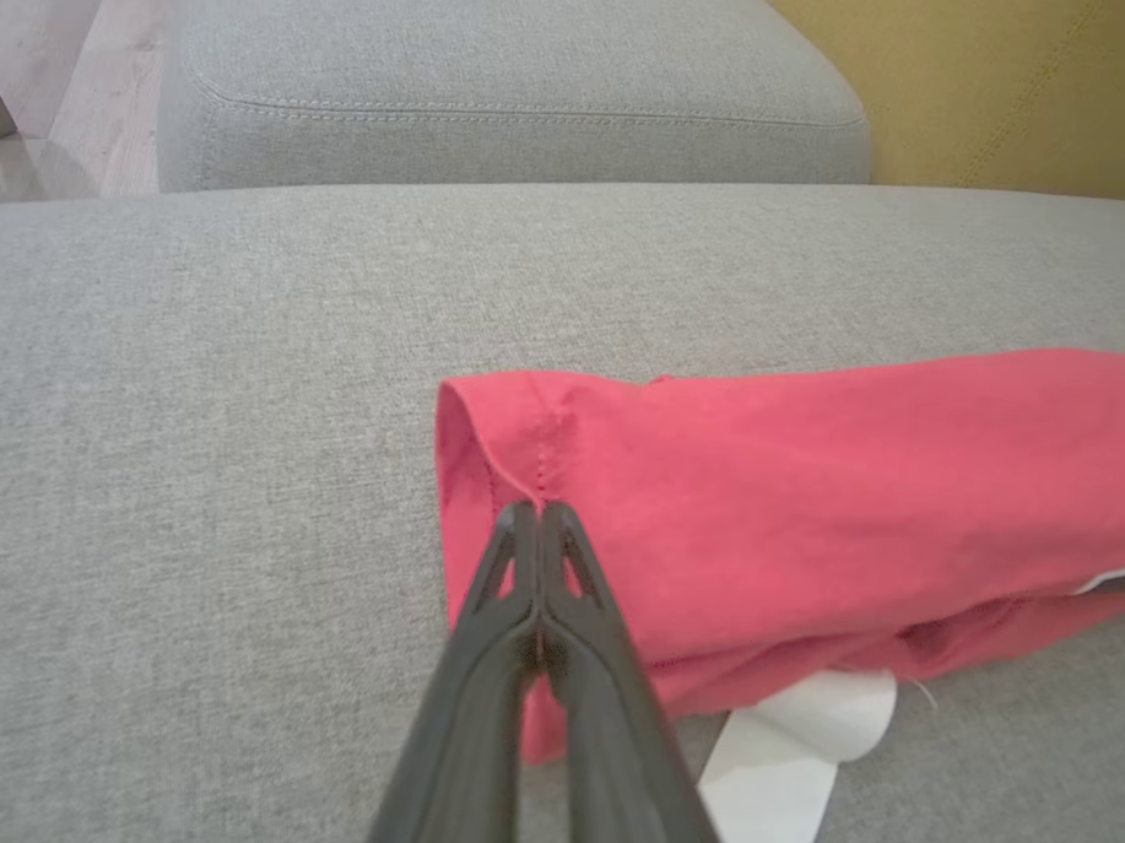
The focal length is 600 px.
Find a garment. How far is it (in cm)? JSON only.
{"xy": [865, 517], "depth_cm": 11.8}
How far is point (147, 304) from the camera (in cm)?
18.7
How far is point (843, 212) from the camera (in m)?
0.299
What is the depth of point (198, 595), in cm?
13.2
